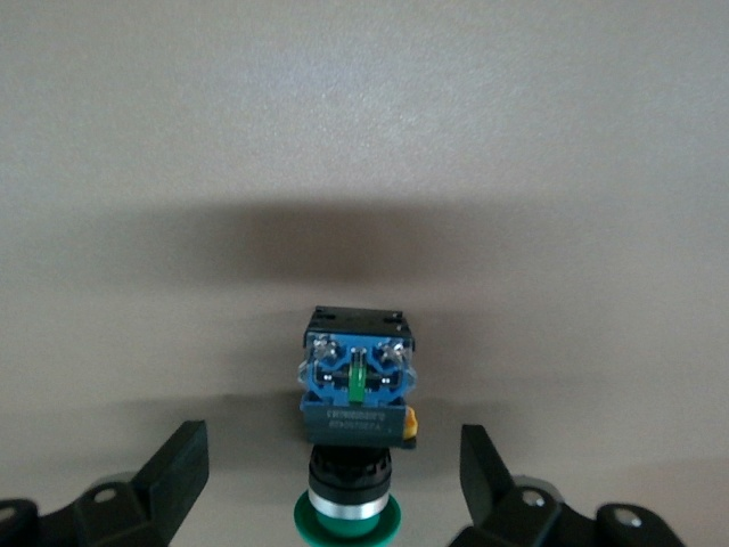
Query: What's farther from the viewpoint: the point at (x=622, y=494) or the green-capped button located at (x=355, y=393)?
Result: The point at (x=622, y=494).
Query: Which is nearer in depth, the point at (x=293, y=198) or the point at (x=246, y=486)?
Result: The point at (x=293, y=198).
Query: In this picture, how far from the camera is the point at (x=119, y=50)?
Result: Around 13.9 centimeters.
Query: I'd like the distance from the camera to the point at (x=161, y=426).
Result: Around 17.0 centimeters.
